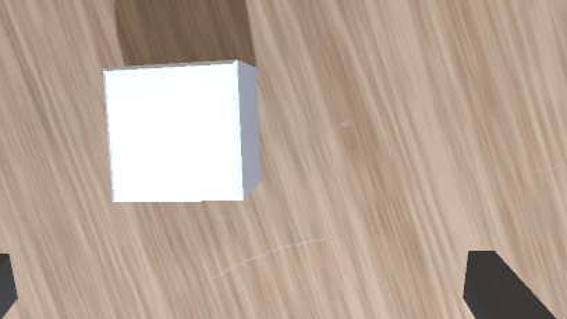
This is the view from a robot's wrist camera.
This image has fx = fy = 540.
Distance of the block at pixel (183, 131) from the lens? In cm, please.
17 cm, roughly.

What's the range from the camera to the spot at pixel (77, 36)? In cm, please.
Depth: 21 cm.

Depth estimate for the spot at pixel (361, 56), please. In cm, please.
Depth: 20 cm.

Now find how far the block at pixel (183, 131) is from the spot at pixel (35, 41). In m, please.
Around 0.09 m, point to point.

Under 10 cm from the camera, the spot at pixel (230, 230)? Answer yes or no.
no

